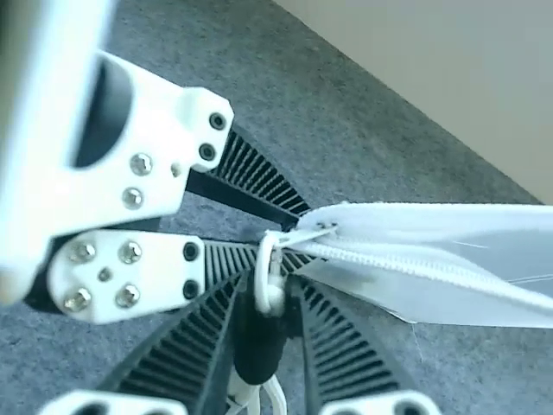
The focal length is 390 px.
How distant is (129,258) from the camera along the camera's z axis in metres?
0.100

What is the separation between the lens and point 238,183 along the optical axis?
0.137 meters

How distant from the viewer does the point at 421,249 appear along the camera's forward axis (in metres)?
0.119

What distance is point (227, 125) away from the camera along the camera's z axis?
12.3 cm

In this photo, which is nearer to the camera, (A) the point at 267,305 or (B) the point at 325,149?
(A) the point at 267,305

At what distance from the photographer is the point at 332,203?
0.353m

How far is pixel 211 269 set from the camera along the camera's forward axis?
122mm

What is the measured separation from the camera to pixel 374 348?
0.089 m

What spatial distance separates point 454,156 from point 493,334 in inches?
7.80

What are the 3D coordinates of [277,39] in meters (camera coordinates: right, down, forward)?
(-0.010, -0.199, 0.461)

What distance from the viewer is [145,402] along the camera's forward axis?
71 millimetres

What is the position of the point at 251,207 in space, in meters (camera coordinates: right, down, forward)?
(-0.013, 0.000, 0.146)

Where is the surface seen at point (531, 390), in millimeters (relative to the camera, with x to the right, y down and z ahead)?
(199, 148, 315)

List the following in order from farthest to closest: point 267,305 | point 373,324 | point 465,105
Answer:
point 465,105, point 373,324, point 267,305

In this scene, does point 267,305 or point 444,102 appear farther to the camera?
point 444,102

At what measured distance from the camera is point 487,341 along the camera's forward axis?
1.070 ft

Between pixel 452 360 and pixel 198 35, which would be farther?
pixel 198 35

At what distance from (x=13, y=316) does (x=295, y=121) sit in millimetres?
282

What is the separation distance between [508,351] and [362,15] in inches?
15.74

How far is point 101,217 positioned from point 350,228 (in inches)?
2.89

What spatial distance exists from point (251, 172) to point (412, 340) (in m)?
0.230

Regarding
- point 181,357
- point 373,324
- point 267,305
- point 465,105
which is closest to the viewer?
point 181,357

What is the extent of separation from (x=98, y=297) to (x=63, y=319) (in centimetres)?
17.9
